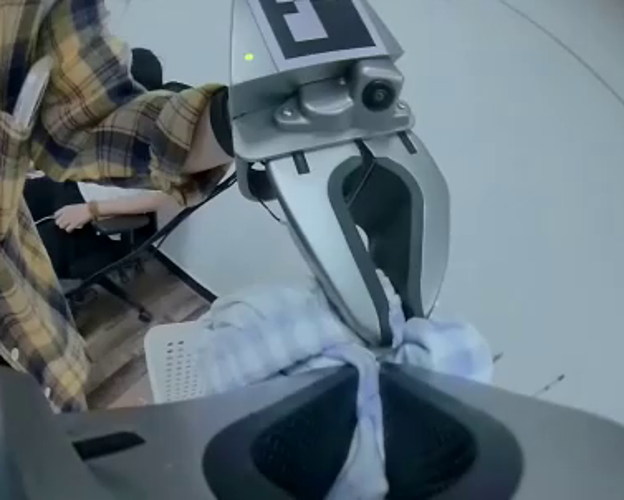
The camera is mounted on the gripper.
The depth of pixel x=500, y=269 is 879 mm.
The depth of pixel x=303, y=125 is 107 mm.
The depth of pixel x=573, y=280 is 755 mm.
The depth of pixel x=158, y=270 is 1820 mm.
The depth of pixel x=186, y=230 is 1549 mm.
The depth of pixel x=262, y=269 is 1412 mm.
